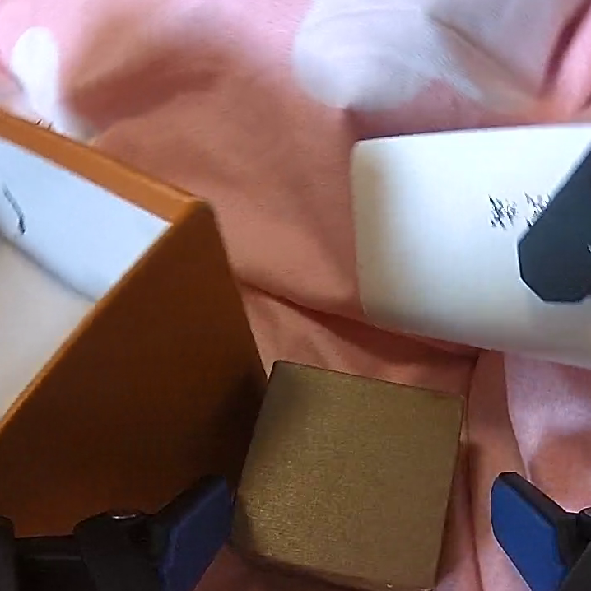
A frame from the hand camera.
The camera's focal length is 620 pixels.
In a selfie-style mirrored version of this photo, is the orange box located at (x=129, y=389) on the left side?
no
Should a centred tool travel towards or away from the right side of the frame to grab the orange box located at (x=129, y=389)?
away from
